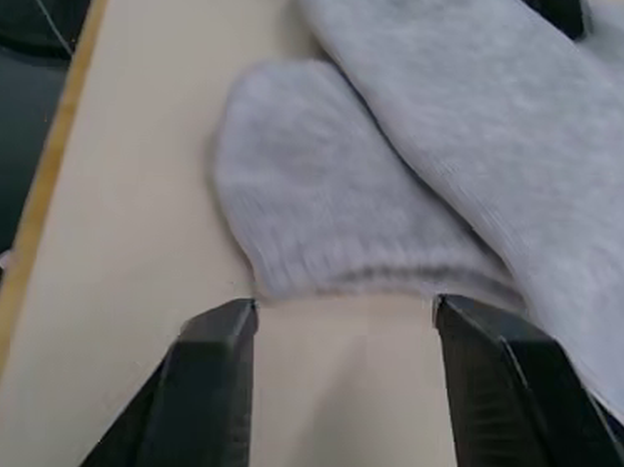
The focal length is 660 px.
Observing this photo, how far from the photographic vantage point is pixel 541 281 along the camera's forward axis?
0.133m

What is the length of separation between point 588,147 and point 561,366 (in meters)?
0.105

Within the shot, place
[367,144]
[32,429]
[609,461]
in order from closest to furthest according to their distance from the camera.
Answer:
1. [609,461]
2. [32,429]
3. [367,144]

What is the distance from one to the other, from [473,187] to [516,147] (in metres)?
0.021

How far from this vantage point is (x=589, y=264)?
14.0 cm

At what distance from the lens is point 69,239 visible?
0.138 meters

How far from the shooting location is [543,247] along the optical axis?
139mm

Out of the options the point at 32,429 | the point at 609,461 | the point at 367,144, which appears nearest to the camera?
the point at 609,461

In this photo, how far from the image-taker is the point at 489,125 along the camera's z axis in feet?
0.532

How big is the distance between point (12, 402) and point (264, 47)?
0.374 ft

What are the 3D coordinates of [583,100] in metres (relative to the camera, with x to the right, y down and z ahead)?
(0.070, -0.034, 0.172)

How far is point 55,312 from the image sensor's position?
12.7 cm

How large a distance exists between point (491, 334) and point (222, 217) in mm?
80

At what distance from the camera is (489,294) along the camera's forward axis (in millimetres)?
137

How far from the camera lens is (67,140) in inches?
6.11

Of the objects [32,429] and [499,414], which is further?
[32,429]

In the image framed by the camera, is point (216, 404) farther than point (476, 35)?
No

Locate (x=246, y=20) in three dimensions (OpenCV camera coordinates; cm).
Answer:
(-1.9, -6.1, 19.2)

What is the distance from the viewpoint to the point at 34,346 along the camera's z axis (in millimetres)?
122

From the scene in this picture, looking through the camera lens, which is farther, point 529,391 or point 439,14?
point 439,14

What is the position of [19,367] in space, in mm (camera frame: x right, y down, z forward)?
(-53, 25, 120)

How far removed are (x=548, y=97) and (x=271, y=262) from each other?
88 millimetres

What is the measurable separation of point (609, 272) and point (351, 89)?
0.075 metres
